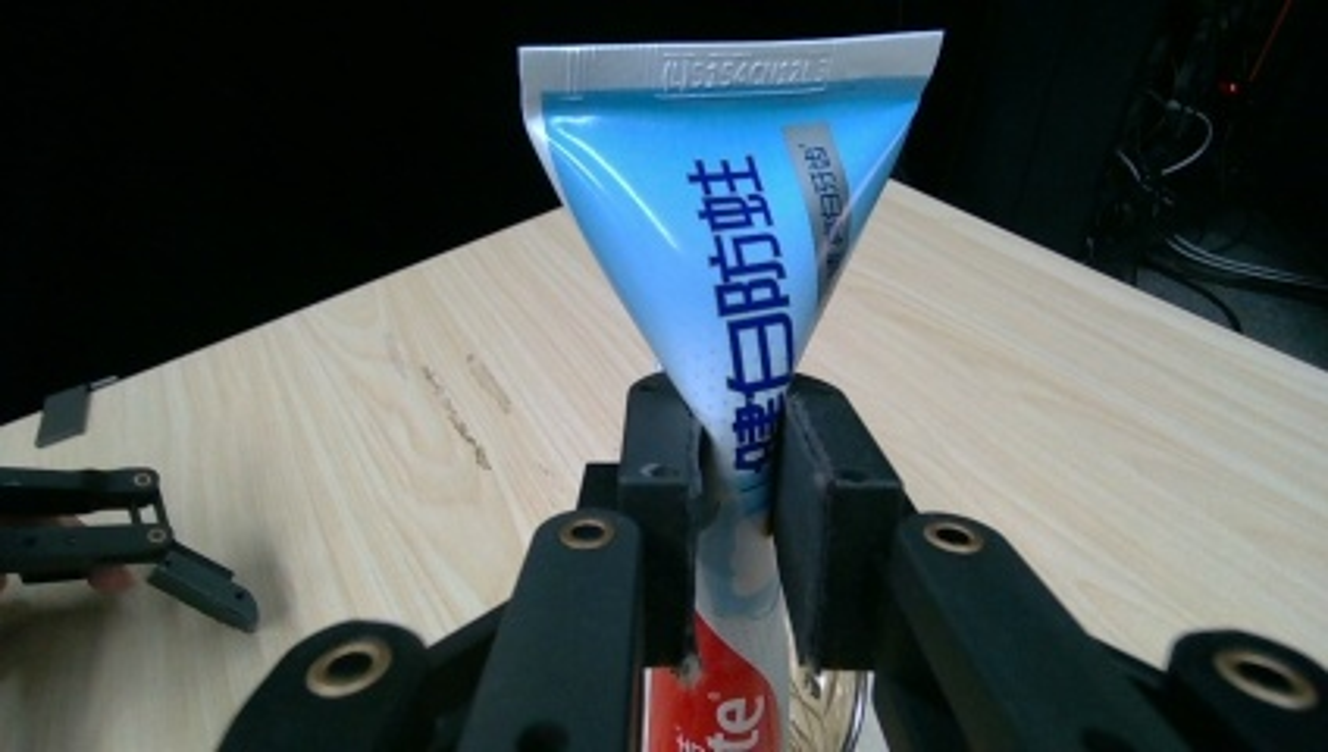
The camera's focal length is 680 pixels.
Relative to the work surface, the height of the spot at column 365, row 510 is 0 millimeters.
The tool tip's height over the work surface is 156 millimeters.
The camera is 237 millimeters above the work surface.
